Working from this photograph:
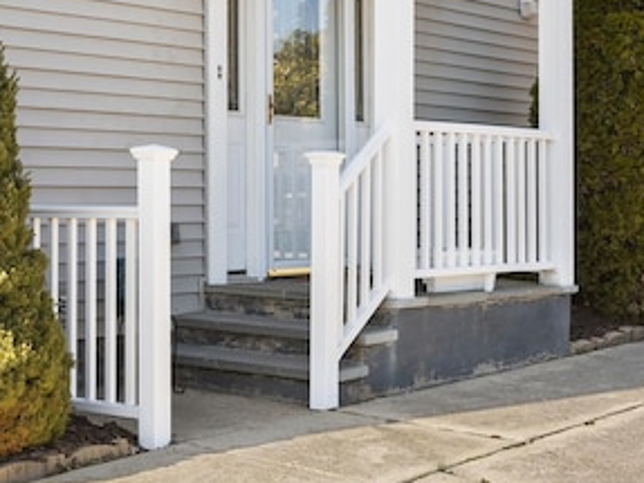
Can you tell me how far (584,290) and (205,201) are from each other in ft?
9.28

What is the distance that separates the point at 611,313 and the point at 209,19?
3.34m

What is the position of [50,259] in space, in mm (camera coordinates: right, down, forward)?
(-1134, 78, 4897)

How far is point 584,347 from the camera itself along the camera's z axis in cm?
752

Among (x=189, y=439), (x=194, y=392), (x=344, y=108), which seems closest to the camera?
(x=189, y=439)

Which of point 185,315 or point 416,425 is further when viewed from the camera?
point 185,315

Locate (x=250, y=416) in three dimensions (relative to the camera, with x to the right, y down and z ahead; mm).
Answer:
(-331, 796, 5474)

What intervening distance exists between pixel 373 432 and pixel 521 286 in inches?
91.5

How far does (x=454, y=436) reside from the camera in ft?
16.9

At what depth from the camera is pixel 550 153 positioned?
7265 mm

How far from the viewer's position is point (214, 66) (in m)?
6.66

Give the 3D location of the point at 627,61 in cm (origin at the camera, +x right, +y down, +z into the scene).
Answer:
(195, -116, 779)

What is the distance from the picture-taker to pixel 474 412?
223 inches

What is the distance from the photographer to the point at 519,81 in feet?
30.7

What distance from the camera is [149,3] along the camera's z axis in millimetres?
6301

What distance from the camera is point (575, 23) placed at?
26.2ft

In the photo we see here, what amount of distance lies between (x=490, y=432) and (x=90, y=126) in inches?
97.3

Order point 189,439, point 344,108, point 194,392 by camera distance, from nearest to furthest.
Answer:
point 189,439 < point 194,392 < point 344,108

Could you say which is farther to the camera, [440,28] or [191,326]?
[440,28]

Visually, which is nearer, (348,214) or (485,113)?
(348,214)

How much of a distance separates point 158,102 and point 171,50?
1.01 feet

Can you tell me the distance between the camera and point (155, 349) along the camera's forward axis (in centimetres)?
482

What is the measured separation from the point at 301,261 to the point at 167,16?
5.83 feet
